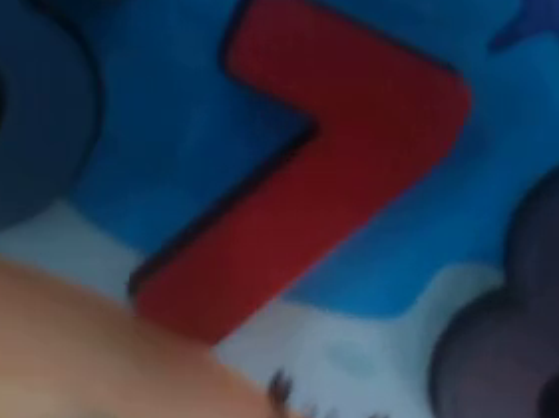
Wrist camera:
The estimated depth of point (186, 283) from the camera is 5.3 in.
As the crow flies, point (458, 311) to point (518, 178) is 0.7 in.
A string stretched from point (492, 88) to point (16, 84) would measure 2.1 in.
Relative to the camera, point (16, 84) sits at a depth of 5.1 in.
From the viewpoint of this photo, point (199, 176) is 5.4 in away.
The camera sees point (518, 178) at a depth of 5.5 in.
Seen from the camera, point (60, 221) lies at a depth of 5.4 in.
